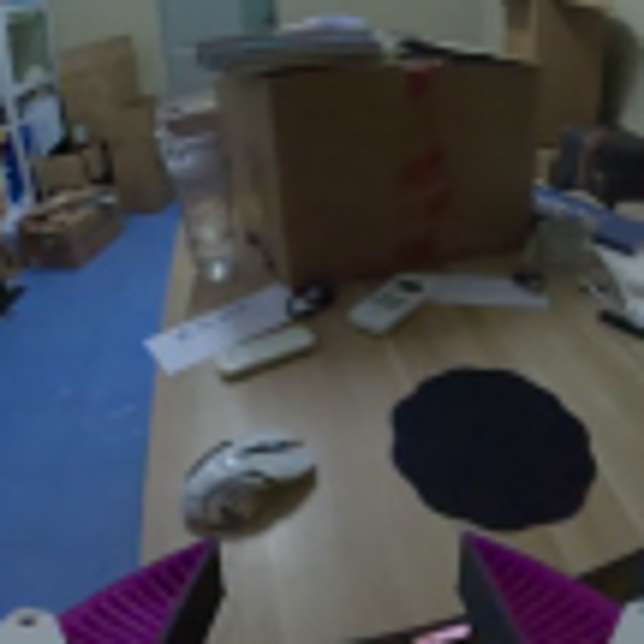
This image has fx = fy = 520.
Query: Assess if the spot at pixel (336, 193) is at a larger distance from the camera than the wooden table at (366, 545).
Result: yes
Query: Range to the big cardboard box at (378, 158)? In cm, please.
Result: 66.5
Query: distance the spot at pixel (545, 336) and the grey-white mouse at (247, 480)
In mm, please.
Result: 411
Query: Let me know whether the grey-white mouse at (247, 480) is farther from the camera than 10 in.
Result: yes
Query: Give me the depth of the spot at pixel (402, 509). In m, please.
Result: 0.424
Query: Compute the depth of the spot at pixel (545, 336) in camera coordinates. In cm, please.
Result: 61.7
